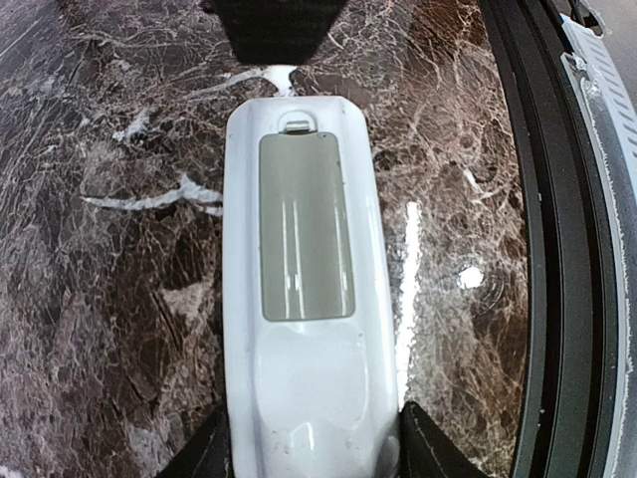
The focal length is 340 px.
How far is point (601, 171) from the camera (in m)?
0.13
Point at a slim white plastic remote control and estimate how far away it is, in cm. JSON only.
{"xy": [309, 388], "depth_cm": 8.2}
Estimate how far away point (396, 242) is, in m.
0.12
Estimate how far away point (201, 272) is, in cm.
11.0
